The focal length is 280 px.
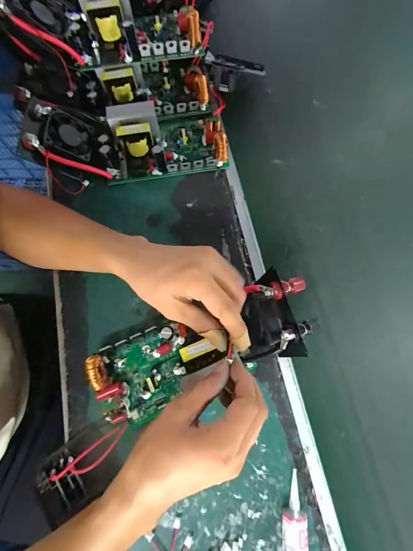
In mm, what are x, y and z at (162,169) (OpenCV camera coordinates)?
(-66, -160, 424)

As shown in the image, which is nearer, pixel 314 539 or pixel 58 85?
pixel 314 539

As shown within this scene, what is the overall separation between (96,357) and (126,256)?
134mm

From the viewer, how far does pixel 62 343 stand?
0.364 meters

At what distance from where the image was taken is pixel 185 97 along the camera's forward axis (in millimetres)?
477

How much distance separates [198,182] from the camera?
437mm

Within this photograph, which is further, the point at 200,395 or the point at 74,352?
the point at 74,352

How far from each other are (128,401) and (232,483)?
150 mm

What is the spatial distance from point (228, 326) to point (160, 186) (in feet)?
0.913

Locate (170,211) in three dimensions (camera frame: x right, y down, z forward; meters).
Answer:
(-0.054, -0.096, 0.422)

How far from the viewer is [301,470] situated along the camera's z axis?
1.053 ft

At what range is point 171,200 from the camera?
0.427 metres

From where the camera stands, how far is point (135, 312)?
372 millimetres

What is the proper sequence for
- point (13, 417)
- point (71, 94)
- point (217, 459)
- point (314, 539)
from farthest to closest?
point (71, 94) → point (13, 417) → point (314, 539) → point (217, 459)

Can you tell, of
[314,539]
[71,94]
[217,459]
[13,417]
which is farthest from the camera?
[71,94]

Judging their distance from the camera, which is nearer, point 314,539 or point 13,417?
point 314,539

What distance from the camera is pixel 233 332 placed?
24.3cm

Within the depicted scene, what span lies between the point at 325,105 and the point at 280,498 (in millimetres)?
1110

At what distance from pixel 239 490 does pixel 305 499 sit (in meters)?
0.074

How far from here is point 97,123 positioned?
1.408ft

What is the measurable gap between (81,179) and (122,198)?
0.222 feet

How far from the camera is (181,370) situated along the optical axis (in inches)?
13.40

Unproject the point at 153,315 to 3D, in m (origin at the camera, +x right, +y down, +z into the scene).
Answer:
(-0.070, 0.053, 0.369)
